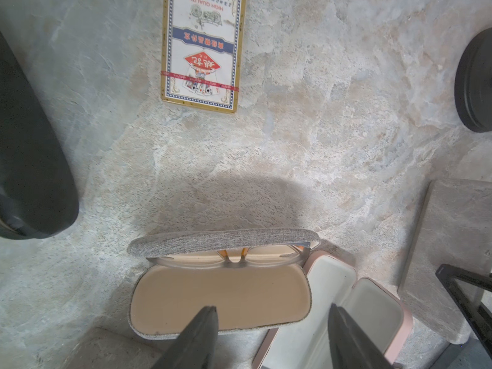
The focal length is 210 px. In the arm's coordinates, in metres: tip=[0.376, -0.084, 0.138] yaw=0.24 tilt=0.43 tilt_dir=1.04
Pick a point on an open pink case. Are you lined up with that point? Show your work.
Open pink case: at (332, 291)
Where the gripper would land: (245, 248)
Offset right in the image ≈ 0.112 m
Offset up in the image ≈ -0.084 m
Image right, in the arm's axes = (cos(yaw), sin(yaw)) = (cos(0.24), sin(0.24)) = (0.971, 0.238)
Image up, in the arm's axes = (-sin(yaw), cos(yaw)) = (-0.238, 0.971)
Move = offset right × image right + offset up × image up = 0.112 × (0.971, 0.238) + (-0.084) × (-0.238, 0.971) = (0.129, -0.055) m
Goal = tip + move = (0.376, -0.084) + (0.129, -0.055) = (0.505, -0.139) m
Length of the move = √(0.129² + (-0.055)²) = 0.140 m
Lined up (within 0.02 m)? 0.140 ≥ 0.02, so no
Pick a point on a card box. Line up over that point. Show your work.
Card box: at (199, 54)
Where the gripper would land: (245, 248)
Offset right in the image ≈ -0.026 m
Offset up in the image ≈ 0.141 m
Image right, in the arm's axes = (cos(yaw), sin(yaw)) = (cos(0.24), sin(0.24)) = (0.971, 0.238)
Image up, in the arm's axes = (-sin(yaw), cos(yaw)) = (-0.238, 0.971)
Move = offset right × image right + offset up × image up = -0.026 × (0.971, 0.238) + 0.141 × (-0.238, 0.971) = (-0.059, 0.131) m
Goal = tip + move = (0.376, -0.084) + (-0.059, 0.131) = (0.317, 0.047) m
Length of the move = √((-0.059)² + 0.131²) = 0.144 m
Already lined up (within 0.02 m)? 0.144 ≥ 0.02, so no
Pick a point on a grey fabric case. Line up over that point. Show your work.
Grey fabric case: at (217, 297)
Where the gripper would land: (245, 248)
Offset right in the image ≈ -0.023 m
Offset up in the image ≈ -0.050 m
Image right, in the arm's axes = (cos(yaw), sin(yaw)) = (cos(0.24), sin(0.24)) = (0.971, 0.238)
Image up, in the arm's axes = (-sin(yaw), cos(yaw)) = (-0.238, 0.971)
Move = offset right × image right + offset up × image up = -0.023 × (0.971, 0.238) + (-0.050) × (-0.238, 0.971) = (-0.010, -0.054) m
Goal = tip + move = (0.376, -0.084) + (-0.010, -0.054) = (0.366, -0.138) m
Length of the move = √((-0.010)² + (-0.054)²) = 0.055 m
Already lined up (within 0.02 m)? 0.055 ≥ 0.02, so no
